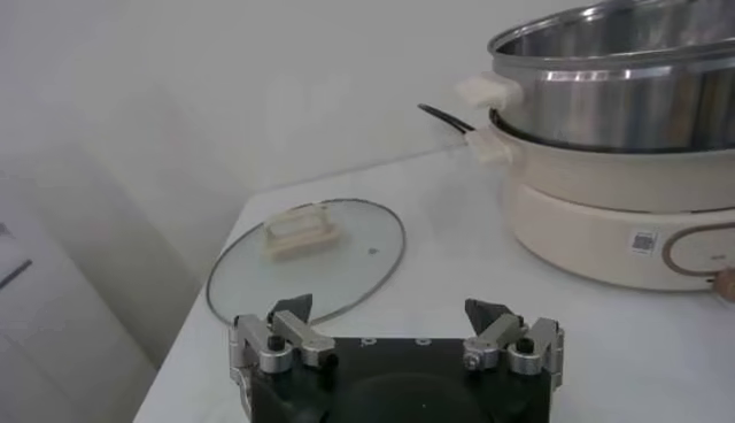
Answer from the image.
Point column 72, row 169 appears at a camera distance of 27.8 in.
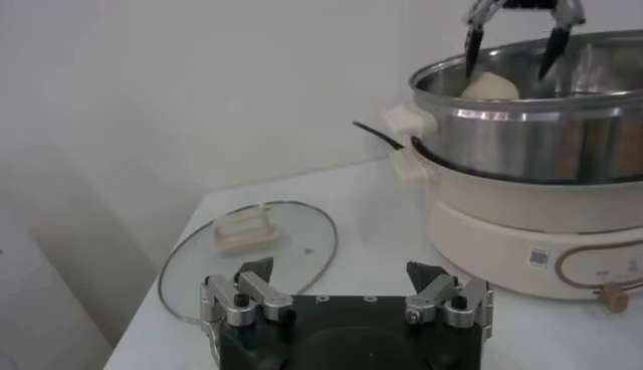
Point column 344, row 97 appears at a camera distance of 26.0 in.
